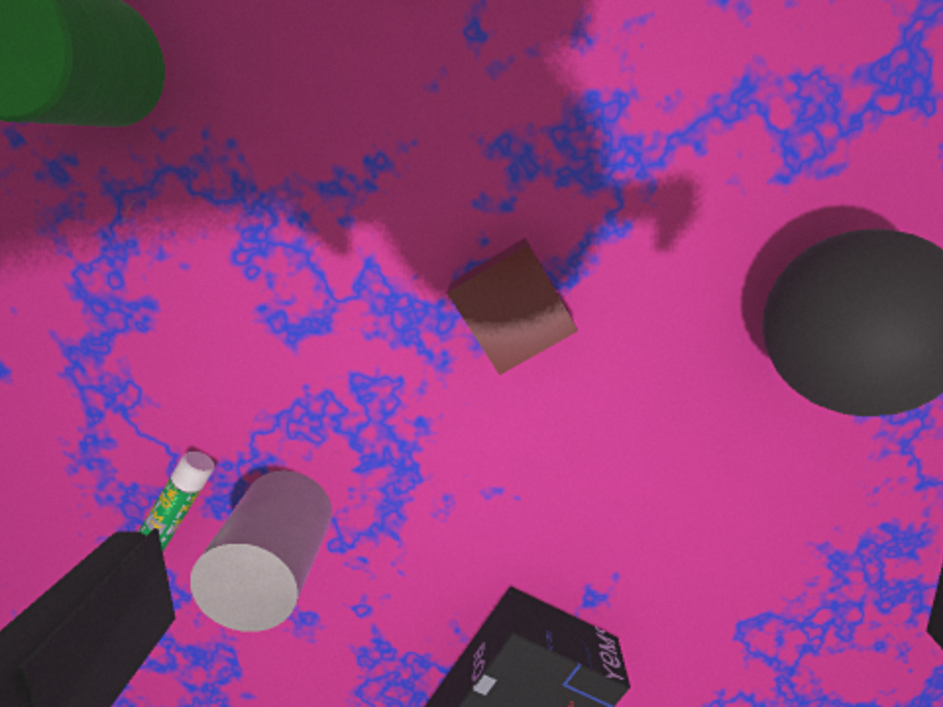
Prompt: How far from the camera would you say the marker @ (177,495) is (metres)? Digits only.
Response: 0.266

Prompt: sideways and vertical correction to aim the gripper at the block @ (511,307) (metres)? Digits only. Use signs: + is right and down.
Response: [-0.004, -0.001]

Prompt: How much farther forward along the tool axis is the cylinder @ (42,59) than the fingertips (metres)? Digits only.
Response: 0.116

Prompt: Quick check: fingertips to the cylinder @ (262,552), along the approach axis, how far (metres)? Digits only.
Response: 0.122

